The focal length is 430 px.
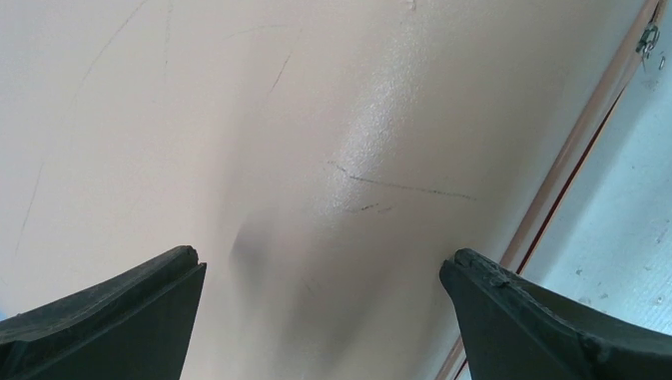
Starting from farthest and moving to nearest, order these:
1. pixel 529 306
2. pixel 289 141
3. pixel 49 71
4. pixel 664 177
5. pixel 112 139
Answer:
pixel 664 177 → pixel 49 71 → pixel 112 139 → pixel 289 141 → pixel 529 306

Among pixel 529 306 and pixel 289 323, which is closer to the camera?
pixel 529 306

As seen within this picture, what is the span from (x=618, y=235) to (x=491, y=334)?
24.7 centimetres

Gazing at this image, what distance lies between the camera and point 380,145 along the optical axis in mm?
133

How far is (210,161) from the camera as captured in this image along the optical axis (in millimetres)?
164

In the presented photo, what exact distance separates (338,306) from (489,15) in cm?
9.9

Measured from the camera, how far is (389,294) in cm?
13.8

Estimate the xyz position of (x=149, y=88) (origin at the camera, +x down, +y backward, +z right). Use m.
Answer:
(-0.042, -0.182, -0.078)

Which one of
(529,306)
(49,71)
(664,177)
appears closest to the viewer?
(529,306)

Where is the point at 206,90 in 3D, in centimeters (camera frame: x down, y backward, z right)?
(-3.8, -16.5, -4.9)

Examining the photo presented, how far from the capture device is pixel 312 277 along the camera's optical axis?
14.4cm

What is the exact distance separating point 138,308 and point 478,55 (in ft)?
0.370

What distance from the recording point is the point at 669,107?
28.4cm

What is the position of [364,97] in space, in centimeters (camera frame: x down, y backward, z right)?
(-2.8, -13.4, 0.9)

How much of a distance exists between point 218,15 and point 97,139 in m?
0.085

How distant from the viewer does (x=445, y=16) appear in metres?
0.125

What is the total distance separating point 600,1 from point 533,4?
0.058 feet

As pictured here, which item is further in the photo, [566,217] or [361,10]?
[566,217]

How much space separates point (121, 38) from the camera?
19.1 cm

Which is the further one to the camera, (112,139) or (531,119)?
(112,139)

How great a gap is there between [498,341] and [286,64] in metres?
0.107

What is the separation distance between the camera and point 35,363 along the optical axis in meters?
0.069

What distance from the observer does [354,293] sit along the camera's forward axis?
0.460ft
